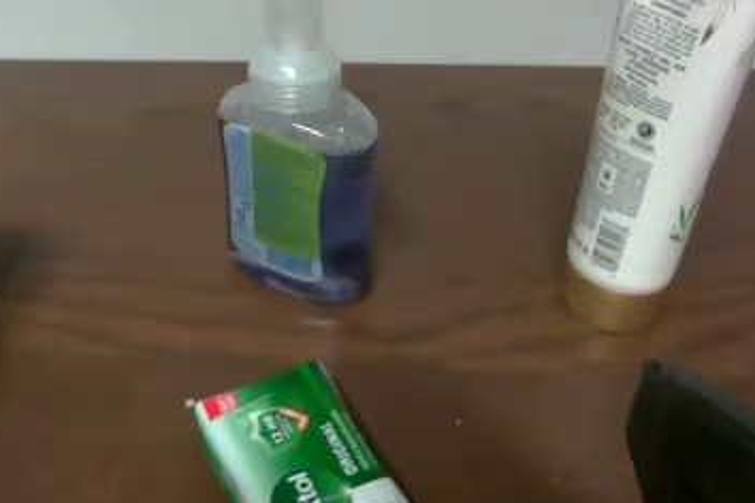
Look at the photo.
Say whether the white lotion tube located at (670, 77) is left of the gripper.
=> no
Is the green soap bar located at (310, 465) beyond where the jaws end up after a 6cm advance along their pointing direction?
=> yes
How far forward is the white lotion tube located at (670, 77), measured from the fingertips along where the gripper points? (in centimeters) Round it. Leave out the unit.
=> 19
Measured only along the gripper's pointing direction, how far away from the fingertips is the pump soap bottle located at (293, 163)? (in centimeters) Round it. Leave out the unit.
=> 21
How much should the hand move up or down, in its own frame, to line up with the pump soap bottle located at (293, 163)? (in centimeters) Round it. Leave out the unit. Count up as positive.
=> -6
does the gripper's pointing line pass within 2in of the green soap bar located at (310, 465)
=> no
